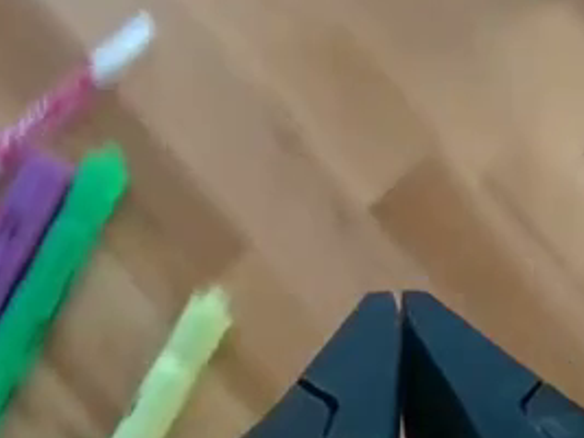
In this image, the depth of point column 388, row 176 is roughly 293 mm.
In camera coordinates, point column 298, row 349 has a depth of 282 mm.
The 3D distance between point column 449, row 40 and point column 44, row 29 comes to 166 mm.
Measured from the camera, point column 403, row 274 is 289 mm away.
